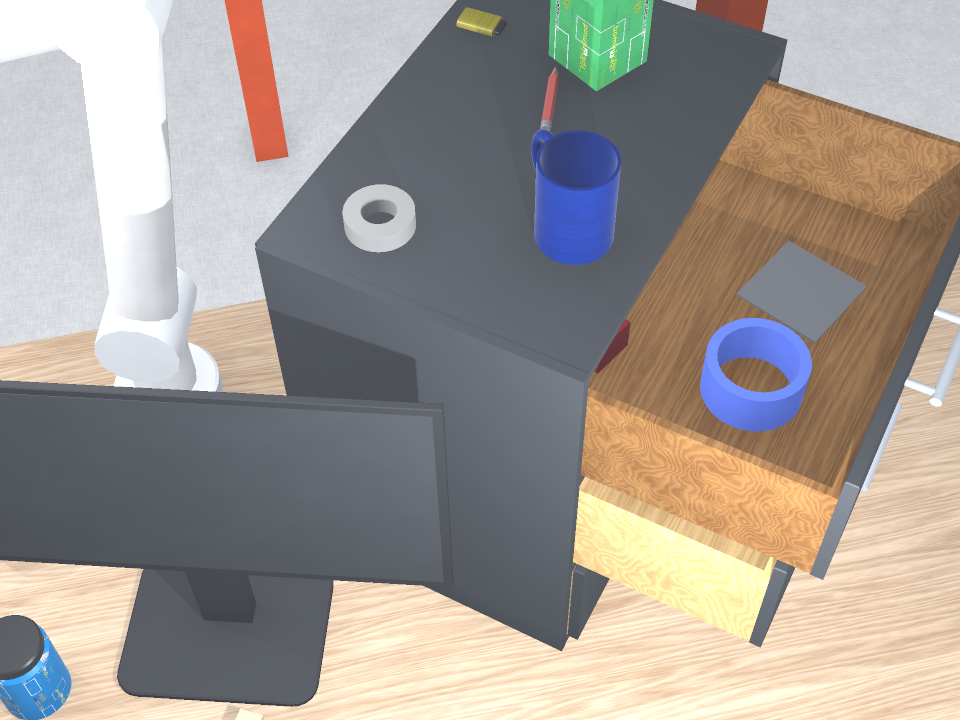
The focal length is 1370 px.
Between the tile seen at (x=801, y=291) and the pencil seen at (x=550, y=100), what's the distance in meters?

0.32 m

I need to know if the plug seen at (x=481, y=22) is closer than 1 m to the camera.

Nope

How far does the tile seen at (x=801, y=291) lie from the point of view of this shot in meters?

1.36 m

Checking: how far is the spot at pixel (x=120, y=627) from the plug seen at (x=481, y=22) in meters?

0.77 m

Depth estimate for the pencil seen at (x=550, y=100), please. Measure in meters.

1.29 m

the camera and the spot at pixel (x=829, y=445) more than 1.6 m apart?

Nope

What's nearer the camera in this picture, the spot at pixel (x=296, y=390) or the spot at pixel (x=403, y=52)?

The spot at pixel (x=296, y=390)

